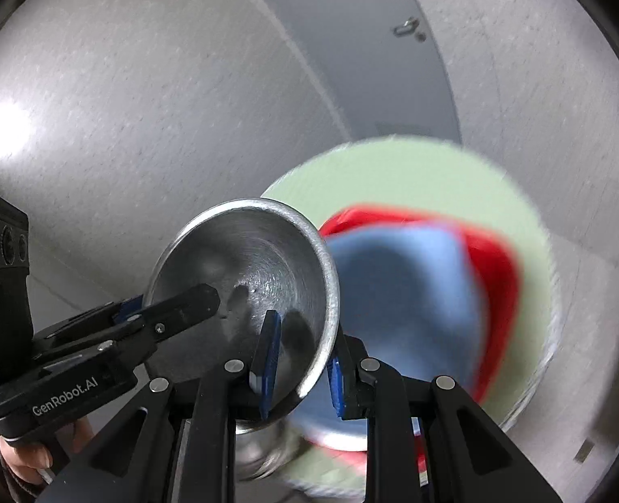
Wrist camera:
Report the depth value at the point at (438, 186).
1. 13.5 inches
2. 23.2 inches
1. 13.5 inches
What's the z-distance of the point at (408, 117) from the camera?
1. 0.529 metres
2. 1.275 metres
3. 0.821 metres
2. 1.275 metres
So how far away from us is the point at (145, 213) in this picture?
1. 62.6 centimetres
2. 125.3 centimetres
2. 125.3 centimetres
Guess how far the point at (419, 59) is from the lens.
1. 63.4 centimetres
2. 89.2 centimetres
2. 89.2 centimetres
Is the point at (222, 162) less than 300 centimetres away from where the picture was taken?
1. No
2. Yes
2. Yes
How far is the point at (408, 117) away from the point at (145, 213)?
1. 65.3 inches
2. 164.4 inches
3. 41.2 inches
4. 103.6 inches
1. 65.3 inches
